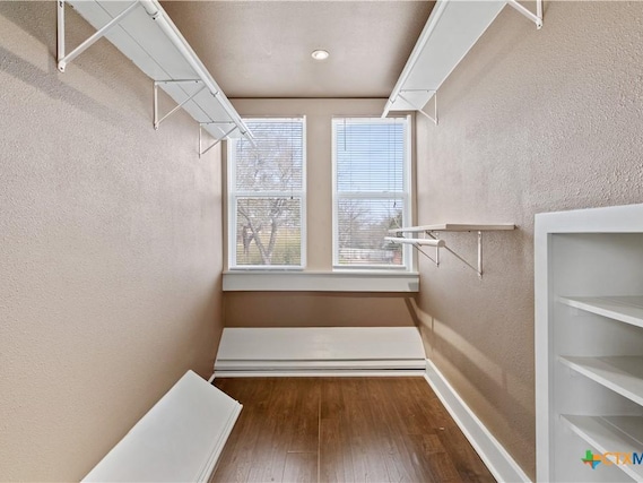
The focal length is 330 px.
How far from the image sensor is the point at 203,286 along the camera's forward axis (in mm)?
2494

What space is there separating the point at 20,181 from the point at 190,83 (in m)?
1.00

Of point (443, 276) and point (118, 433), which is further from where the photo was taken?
point (443, 276)

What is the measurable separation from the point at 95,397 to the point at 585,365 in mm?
1740

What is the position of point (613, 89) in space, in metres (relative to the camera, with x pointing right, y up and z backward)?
(0.85, 0.44, -0.98)

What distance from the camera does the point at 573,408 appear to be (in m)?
1.17

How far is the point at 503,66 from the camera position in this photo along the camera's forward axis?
153 cm

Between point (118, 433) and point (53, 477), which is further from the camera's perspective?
point (118, 433)

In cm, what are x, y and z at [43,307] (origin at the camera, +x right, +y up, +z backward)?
(-89, -21, -104)

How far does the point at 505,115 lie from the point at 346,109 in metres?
1.74

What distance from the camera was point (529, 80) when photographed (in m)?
1.35

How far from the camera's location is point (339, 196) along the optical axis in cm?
307

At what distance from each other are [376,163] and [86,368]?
2620 millimetres

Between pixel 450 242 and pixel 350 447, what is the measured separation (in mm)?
1376

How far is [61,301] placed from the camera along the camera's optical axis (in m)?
1.12

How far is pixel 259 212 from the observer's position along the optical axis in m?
3.07

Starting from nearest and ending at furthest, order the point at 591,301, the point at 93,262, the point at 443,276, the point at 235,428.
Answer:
1. the point at 591,301
2. the point at 93,262
3. the point at 235,428
4. the point at 443,276

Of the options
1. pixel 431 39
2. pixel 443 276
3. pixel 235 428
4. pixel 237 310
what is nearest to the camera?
pixel 431 39

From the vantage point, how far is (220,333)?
2889 mm

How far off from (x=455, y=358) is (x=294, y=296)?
142cm

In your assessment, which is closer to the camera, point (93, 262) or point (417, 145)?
point (93, 262)

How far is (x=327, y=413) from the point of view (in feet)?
7.07

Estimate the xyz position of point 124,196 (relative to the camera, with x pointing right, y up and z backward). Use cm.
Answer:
(-90, 21, -149)
